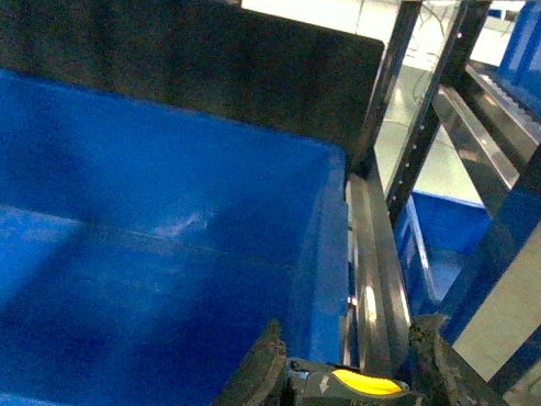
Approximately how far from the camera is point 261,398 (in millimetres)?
71

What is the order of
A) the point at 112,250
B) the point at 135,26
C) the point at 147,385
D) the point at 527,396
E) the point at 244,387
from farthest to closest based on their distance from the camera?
the point at 112,250, the point at 135,26, the point at 147,385, the point at 527,396, the point at 244,387

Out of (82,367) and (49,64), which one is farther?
(49,64)

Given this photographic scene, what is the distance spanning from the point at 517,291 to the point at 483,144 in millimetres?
383

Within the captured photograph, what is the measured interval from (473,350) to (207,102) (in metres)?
0.349

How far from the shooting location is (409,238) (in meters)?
1.014

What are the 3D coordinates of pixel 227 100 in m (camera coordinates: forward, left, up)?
(0.472, 0.044, 0.106)

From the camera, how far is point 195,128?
0.476 meters

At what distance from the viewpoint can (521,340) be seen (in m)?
0.256

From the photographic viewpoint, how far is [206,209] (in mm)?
522

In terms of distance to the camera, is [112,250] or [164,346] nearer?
[164,346]

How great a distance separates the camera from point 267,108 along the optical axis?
469mm

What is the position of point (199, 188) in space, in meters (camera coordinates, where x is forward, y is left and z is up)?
(0.510, 0.080, 0.016)

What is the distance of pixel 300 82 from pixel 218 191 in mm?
151

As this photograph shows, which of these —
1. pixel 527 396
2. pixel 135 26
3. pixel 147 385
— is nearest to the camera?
pixel 527 396

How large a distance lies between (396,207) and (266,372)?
964 mm

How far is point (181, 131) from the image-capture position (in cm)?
48.0

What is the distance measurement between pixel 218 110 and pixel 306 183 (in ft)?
0.397

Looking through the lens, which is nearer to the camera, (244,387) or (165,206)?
(244,387)

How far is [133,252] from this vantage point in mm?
527

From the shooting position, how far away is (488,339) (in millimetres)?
263

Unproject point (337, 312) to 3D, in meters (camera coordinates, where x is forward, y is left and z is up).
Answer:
(0.265, -0.041, -0.067)

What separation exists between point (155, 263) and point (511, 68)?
2.555 feet
